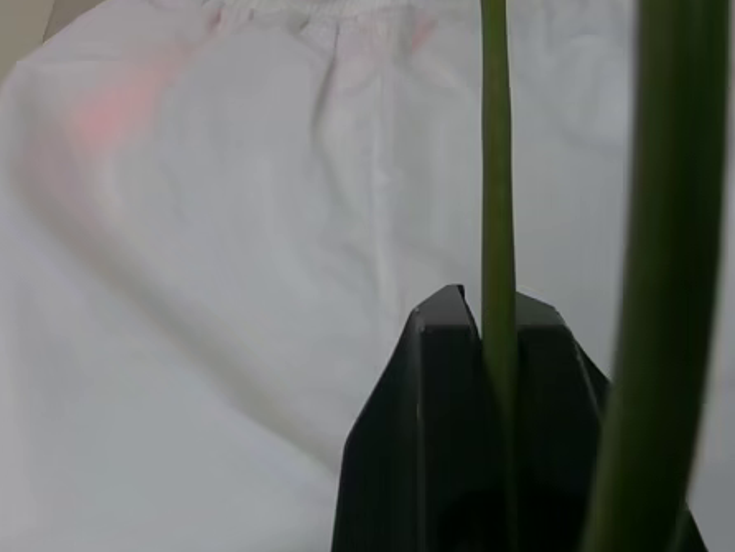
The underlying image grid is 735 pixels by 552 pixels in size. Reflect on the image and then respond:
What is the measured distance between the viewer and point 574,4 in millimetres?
257

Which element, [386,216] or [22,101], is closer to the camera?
[386,216]

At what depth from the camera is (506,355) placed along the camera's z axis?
2.90 inches

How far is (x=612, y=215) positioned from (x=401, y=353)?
162 mm

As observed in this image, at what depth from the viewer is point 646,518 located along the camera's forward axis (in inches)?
2.46

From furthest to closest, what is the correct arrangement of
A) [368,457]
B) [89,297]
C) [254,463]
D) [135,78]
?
[135,78] → [89,297] → [254,463] → [368,457]

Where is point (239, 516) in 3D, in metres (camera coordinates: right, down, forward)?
(-0.038, 0.071, 0.193)

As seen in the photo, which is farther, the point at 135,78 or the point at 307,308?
the point at 135,78

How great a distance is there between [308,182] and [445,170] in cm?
5.1

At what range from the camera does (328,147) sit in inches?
9.66

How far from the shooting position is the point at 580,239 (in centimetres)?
21.2

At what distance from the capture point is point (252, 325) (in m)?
0.225

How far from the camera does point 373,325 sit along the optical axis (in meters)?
0.214

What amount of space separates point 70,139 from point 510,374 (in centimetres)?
26.1

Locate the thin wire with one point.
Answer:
(495, 124)

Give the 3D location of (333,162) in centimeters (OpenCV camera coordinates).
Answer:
(-1.2, -4.2, 24.2)

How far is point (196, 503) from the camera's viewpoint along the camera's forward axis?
19.9 cm

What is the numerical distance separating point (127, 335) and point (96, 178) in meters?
0.078
